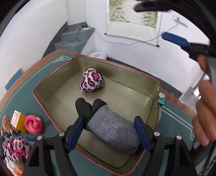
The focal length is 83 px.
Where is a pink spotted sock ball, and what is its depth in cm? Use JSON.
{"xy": [91, 82], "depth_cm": 17.5}
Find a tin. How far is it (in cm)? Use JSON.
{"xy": [56, 76], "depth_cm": 18.6}
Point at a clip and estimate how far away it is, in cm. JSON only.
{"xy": [161, 99], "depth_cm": 13.0}
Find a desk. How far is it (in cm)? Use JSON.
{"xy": [54, 53], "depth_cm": 43.5}
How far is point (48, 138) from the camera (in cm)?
6.1
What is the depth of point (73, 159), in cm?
10.9
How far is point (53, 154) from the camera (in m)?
0.108
